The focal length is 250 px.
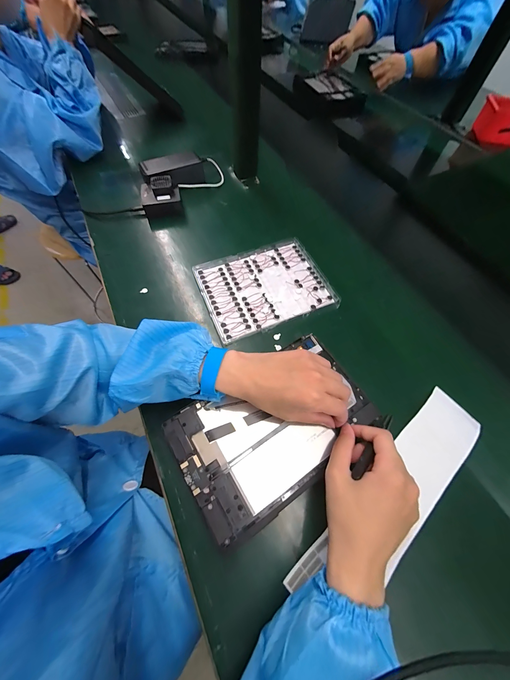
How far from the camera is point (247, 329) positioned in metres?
0.396

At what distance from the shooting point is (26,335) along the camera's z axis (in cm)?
27.3

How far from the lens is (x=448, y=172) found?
24.74 inches

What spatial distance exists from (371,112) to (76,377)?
1192 millimetres

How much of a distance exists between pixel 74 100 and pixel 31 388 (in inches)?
27.42

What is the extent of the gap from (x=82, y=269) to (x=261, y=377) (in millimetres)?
1414

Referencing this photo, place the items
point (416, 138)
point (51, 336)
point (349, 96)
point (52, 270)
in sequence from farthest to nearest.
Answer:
point (52, 270) > point (416, 138) > point (349, 96) > point (51, 336)

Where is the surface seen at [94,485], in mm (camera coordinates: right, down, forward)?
(-231, 209, 358)

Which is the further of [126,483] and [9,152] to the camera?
[9,152]

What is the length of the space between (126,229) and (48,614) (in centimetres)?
56.9

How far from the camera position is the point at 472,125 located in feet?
2.443

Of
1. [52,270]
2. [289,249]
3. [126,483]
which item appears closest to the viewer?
[126,483]

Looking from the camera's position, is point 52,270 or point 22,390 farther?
point 52,270

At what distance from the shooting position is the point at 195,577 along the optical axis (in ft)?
0.847

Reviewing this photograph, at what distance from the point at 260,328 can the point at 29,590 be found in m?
0.355

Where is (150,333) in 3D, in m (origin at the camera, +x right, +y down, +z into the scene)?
(-0.125, -0.007, 0.297)

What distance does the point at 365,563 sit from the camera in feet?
0.705

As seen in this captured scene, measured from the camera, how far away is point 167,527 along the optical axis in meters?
0.374

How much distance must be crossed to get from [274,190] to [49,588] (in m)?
0.726

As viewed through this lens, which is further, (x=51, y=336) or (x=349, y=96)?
(x=349, y=96)

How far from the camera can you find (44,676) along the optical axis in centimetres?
16.9

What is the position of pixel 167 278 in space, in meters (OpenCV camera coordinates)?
(-0.158, -0.111, 0.446)

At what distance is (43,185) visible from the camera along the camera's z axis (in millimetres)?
621
